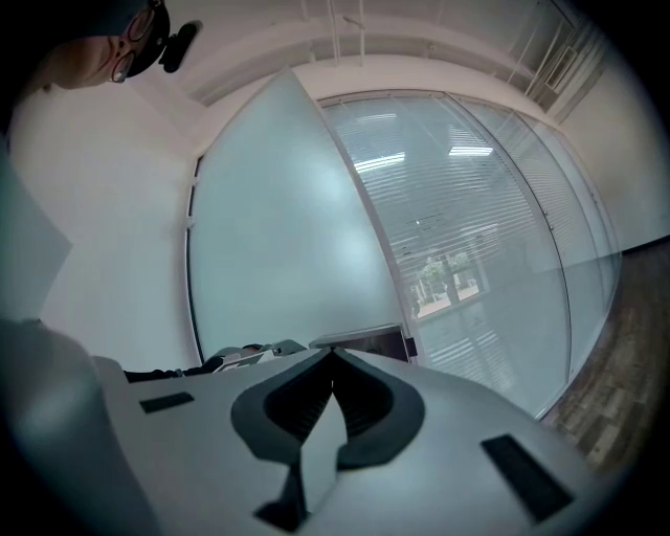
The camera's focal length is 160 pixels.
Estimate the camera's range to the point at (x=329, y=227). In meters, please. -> Approx. 0.57 meters.
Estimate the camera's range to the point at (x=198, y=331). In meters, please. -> Approx. 0.57 meters.
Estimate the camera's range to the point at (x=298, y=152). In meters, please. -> Approx. 0.66 meters.
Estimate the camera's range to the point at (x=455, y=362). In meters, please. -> Approx. 0.42 meters.
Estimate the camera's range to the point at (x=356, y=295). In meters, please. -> Approx. 0.52 meters.
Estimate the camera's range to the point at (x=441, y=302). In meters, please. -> Approx. 0.47 meters.
